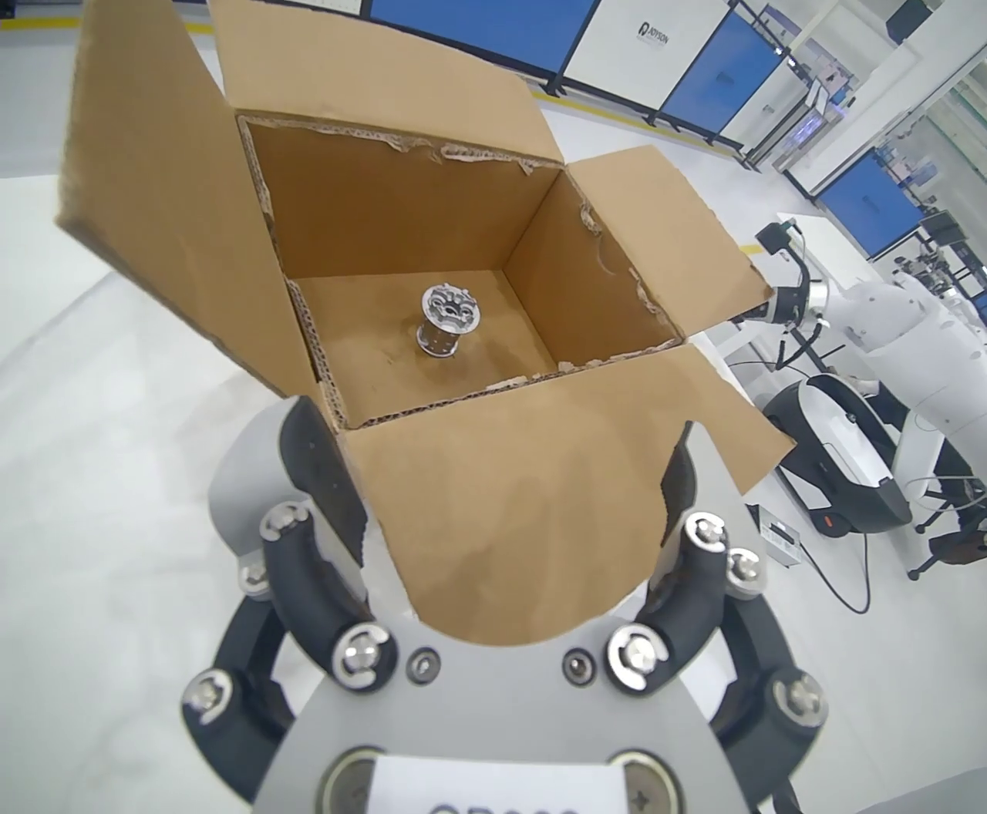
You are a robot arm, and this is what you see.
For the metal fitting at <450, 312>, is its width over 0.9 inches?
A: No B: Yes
B
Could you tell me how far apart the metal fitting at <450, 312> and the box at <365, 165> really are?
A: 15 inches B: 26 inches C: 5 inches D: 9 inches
C
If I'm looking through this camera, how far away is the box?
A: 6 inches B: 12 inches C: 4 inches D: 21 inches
B
